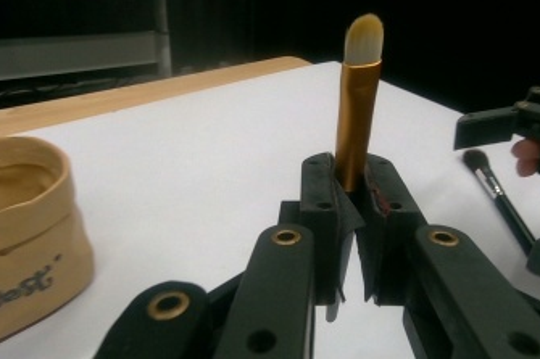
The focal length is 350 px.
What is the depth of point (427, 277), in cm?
6.4
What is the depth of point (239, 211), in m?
0.279
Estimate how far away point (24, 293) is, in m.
0.165
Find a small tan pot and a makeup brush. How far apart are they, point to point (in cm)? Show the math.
Small tan pot: at (31, 256), depth ≈ 16.1 cm
Makeup brush: at (360, 71), depth ≈ 8.3 cm
Gap across the image ≈ 15.5 cm
Depth gap = 16.1 - 8.3 = 7.8 cm
Straight-line distance = √(gap across the image² + depth gap²) = √(15.5² + 7.8²) = 17.4 cm
